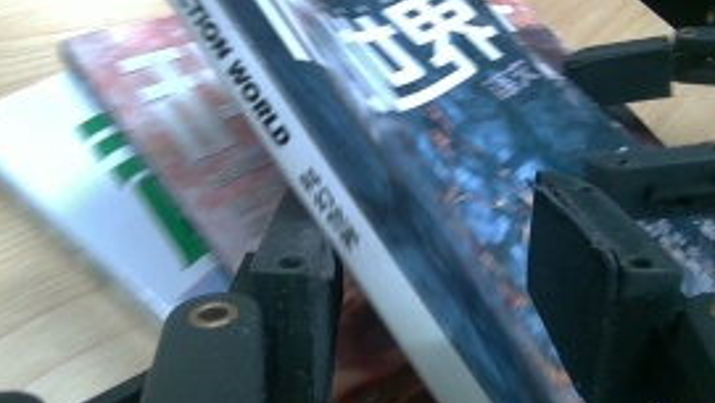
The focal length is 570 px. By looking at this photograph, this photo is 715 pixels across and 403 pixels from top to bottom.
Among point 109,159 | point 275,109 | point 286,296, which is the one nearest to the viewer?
point 286,296

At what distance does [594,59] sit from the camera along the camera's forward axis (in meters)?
0.216

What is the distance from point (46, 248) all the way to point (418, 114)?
11.6cm

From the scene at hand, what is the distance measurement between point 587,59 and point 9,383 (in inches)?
8.35

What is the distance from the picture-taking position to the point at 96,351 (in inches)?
5.63

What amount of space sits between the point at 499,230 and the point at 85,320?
0.116 metres

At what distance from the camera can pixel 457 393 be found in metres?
0.084

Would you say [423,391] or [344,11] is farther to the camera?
[344,11]

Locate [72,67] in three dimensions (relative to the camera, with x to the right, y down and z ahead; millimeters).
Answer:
(-81, -38, 163)

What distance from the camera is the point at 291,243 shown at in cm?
7.9

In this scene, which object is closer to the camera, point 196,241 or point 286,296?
point 286,296

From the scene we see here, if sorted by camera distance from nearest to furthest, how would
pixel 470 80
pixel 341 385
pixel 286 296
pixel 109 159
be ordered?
pixel 286 296
pixel 341 385
pixel 109 159
pixel 470 80

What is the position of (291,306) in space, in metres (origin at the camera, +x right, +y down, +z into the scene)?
(-0.008, 0.013, 0.073)

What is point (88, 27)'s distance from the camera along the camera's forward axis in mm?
199

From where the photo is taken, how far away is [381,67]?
19.6 cm

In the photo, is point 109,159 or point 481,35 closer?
point 109,159

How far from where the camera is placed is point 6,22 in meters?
0.189

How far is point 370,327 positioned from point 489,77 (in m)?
0.112

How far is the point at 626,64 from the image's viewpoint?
0.700 feet

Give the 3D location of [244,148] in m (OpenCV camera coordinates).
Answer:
(-0.032, -0.015, 0.161)

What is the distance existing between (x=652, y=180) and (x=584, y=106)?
0.201ft

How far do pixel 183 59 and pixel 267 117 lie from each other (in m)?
0.087

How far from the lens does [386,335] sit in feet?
0.469
